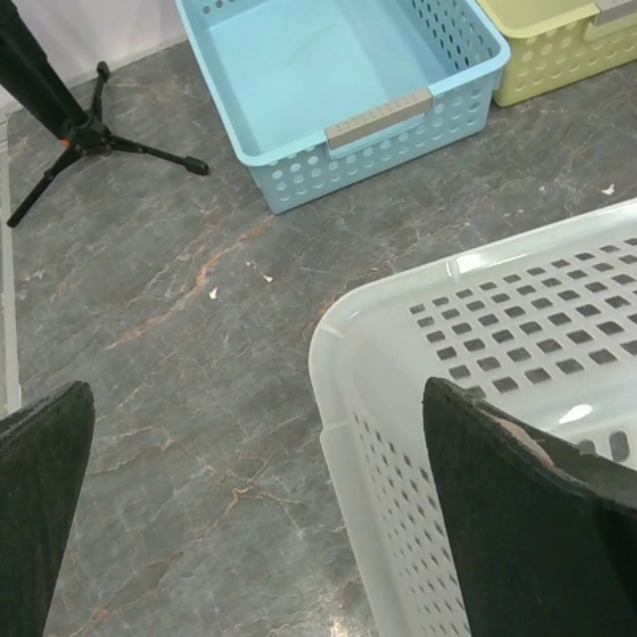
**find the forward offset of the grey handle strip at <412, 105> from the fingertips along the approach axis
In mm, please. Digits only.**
294

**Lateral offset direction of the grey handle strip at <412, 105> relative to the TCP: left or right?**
right

